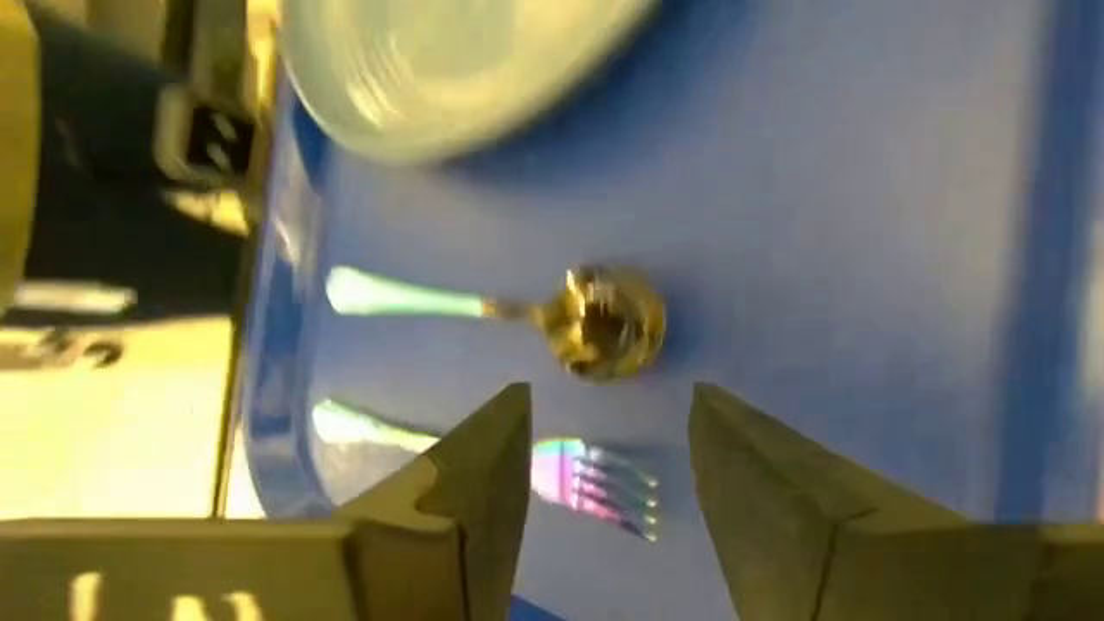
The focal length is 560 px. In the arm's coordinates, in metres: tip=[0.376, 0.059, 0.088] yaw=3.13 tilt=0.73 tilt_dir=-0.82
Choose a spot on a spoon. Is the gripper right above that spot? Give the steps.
Spoon: at (599, 321)
Where the gripper would land: (738, 405)
Error right in the picture ≈ -0.039 m
Error up in the picture ≈ 0.029 m
Picture right, in the arm's axes = (cos(yaw), sin(yaw)) = (cos(3.13), sin(3.13)) = (-1.000, 0.012)
Picture up, in the arm's axes = (-sin(yaw), cos(yaw)) = (-0.012, -1.000)
Move = error right × picture right + error up × picture up = -0.039 × (-1.000, 0.012) + 0.029 × (-0.012, -1.000) = (0.039, -0.029) m
New position = tip + move = (0.376, 0.059) + (0.039, -0.029) = (0.415, 0.030) m
Distance to move = √(0.039² + (-0.029)²) = 0.049 m
Lined up (within 0.02 m)? 0.049 ≥ 0.02, so no
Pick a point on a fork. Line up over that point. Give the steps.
Fork: at (589, 480)
Where the gripper would land: (738, 405)
Error right in the picture ≈ -0.058 m
Error up in the picture ≈ -0.029 m
Picture right, in the arm's axes = (cos(yaw), sin(yaw)) = (cos(3.13), sin(3.13)) = (-1.000, 0.012)
Picture up, in the arm's axes = (-sin(yaw), cos(yaw)) = (-0.012, -1.000)
Move = error right × picture right + error up × picture up = -0.058 × (-1.000, 0.012) + (-0.029) × (-0.012, -1.000) = (0.058, 0.028) m
New position = tip + move = (0.376, 0.059) + (0.058, 0.028) = (0.434, 0.087) m
Distance to move = √(0.058² + 0.028²) = 0.064 m
Lined up before the move (within 0.02 m)? 0.064 ≥ 0.02, so no
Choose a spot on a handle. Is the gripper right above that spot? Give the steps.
Handle: at (366, 294)
Where the gripper would land: (738, 405)
Error right in the picture ≈ -0.185 m
Error up in the picture ≈ 0.055 m
Picture right, in the arm's axes = (cos(yaw), sin(yaw)) = (cos(3.13), sin(3.13)) = (-1.000, 0.012)
Picture up, in the arm's axes = (-sin(yaw), cos(yaw)) = (-0.012, -1.000)
Move = error right × picture right + error up × picture up = -0.185 × (-1.000, 0.012) + 0.055 × (-0.012, -1.000) = (0.184, -0.057) m
New position = tip + move = (0.376, 0.059) + (0.184, -0.057) = (0.560, 0.002) m
Distance to move = √(0.184² + (-0.057)²) = 0.193 m
Lined up (within 0.02 m)? 0.193 ≥ 0.02, so no
